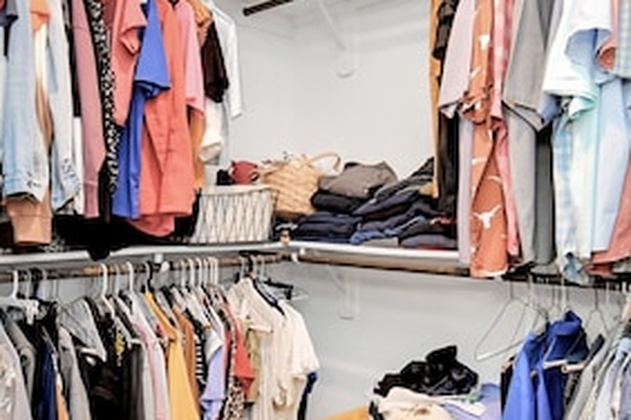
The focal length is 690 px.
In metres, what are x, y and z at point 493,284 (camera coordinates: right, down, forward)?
(0.62, 0.26, 2.39)

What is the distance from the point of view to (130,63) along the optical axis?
2.05 metres

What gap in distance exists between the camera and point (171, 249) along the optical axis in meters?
2.31

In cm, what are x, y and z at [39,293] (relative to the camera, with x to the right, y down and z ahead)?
(-90, 28, 224)

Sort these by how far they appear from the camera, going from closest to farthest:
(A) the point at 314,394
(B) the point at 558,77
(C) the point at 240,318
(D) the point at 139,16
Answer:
(B) the point at 558,77, (D) the point at 139,16, (C) the point at 240,318, (A) the point at 314,394

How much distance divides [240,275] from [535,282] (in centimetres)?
119

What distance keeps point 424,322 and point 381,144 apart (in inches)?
28.9

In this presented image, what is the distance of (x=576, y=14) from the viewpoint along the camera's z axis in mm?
1690

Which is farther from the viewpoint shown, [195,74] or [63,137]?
[195,74]

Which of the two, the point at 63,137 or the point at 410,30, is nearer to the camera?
the point at 63,137

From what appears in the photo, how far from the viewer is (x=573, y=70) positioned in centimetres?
169

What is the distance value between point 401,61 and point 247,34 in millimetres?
721

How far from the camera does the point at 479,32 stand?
1.92 metres

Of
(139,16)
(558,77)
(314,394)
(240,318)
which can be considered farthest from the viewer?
(314,394)

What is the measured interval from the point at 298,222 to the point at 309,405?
920 mm

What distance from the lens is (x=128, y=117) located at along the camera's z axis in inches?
80.8

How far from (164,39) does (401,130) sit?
1021mm

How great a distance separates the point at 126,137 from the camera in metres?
2.05

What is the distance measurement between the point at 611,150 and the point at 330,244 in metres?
1.07

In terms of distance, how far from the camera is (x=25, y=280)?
2124mm

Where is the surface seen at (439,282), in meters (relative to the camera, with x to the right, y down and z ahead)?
(0.46, 0.27, 2.57)

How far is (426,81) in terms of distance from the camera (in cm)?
264

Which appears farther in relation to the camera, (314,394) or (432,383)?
(314,394)
